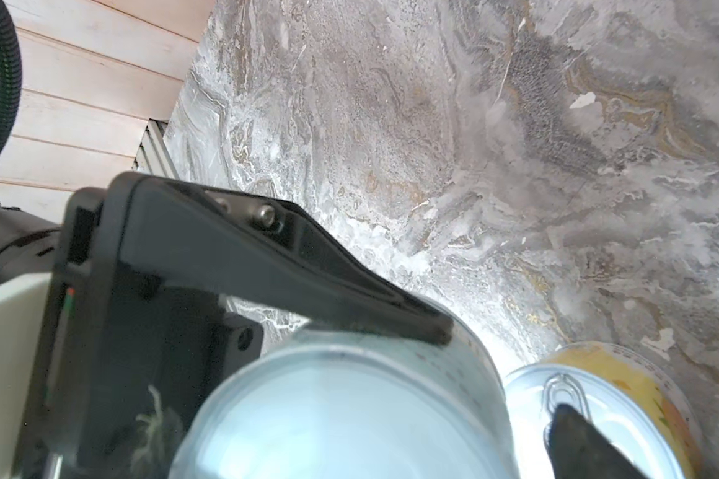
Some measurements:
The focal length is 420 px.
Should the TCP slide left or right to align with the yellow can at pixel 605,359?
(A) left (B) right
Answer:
B
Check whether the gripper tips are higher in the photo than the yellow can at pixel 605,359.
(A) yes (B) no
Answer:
B
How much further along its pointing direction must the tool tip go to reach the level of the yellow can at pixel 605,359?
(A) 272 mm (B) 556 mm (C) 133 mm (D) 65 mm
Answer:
D
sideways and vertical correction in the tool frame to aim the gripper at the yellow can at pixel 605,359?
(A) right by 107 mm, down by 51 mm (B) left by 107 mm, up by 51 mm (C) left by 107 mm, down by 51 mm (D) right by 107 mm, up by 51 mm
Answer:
A
